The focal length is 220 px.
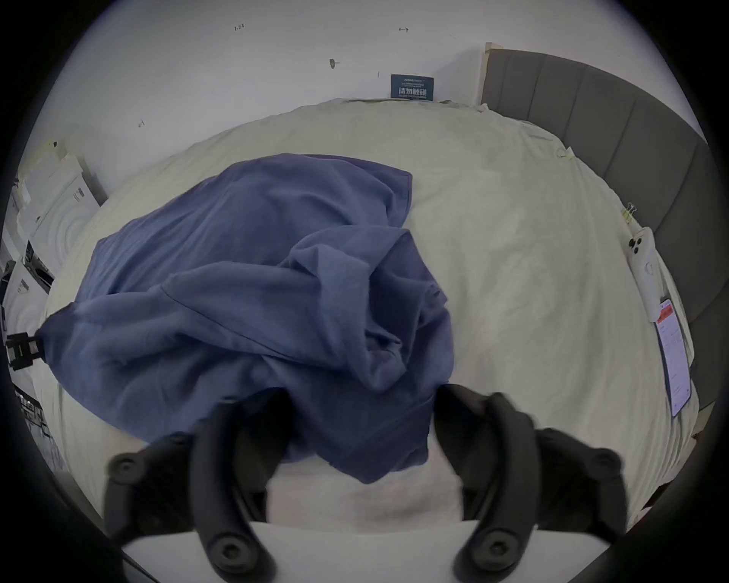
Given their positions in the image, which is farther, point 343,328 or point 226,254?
point 226,254

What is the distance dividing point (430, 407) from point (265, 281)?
0.105m

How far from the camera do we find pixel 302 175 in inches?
6.70

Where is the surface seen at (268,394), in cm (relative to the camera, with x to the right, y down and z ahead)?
(-4.3, 4.6, 8.3)

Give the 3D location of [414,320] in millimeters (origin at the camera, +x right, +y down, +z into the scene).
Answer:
(24, 14, 103)

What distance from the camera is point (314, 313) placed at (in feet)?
0.333

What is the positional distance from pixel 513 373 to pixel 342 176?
0.193 m

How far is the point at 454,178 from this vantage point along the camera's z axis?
195mm

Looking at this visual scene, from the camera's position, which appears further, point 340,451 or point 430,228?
point 430,228

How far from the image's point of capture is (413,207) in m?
0.172

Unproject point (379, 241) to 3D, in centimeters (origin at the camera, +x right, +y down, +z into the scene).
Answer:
(0.8, -2.8, 11.8)

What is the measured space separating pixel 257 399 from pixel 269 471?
0.035 meters

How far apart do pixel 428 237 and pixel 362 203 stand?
0.058 metres

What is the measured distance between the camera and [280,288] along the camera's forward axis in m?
0.105

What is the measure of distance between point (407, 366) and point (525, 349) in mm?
78

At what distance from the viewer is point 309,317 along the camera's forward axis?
0.102 meters

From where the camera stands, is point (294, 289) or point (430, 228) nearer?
point (294, 289)

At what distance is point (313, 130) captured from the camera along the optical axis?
1.029 feet

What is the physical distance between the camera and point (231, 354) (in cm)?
10.4

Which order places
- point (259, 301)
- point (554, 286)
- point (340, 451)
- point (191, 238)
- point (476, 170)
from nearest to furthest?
point (340, 451) → point (259, 301) → point (554, 286) → point (191, 238) → point (476, 170)

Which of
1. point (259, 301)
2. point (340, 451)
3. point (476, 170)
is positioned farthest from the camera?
point (476, 170)

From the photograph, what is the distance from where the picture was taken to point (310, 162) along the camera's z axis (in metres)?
0.174

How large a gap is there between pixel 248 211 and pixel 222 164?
229 mm
